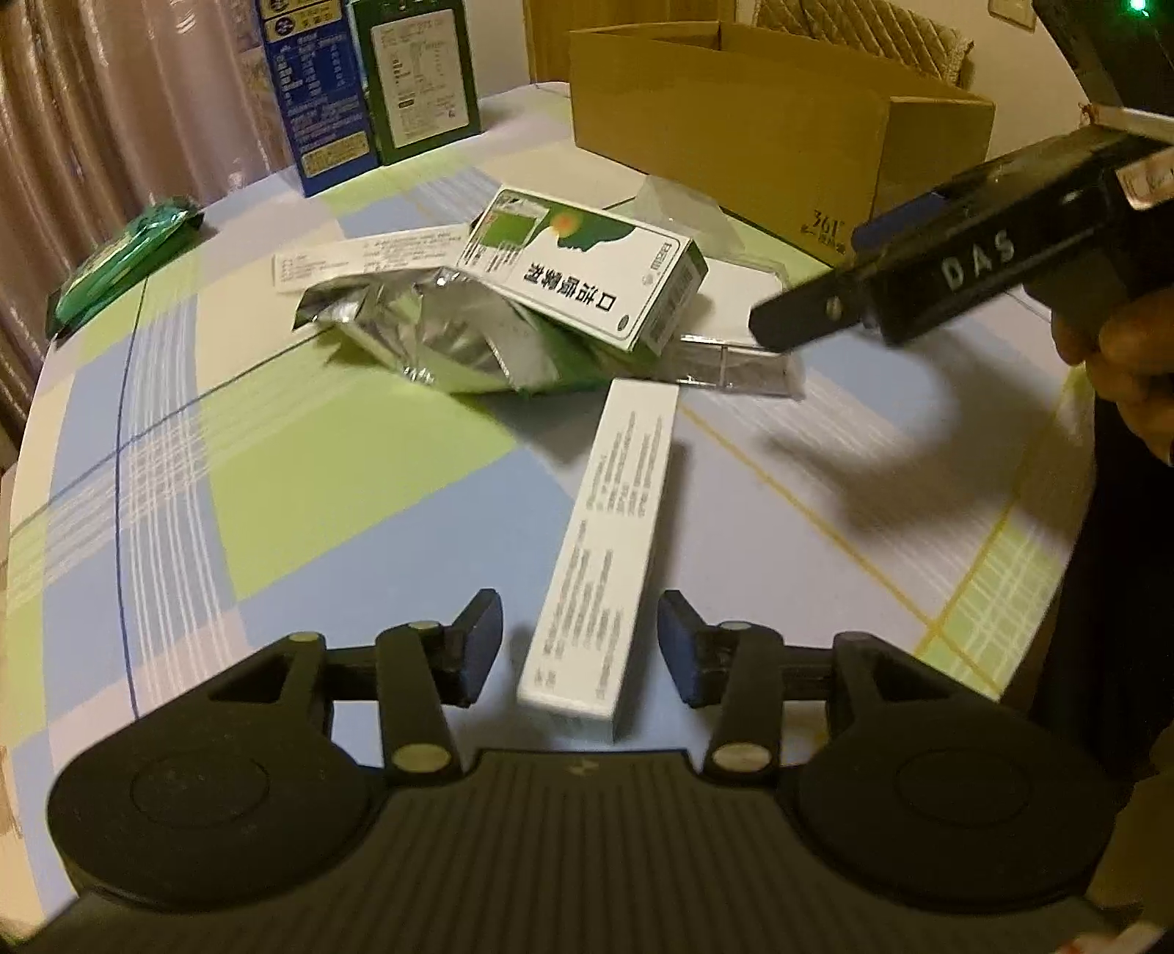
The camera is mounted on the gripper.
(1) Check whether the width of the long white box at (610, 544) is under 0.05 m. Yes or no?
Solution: Yes
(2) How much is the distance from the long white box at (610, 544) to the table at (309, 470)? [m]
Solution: 0.168 m
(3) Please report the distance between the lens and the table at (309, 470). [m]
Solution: 0.245 m
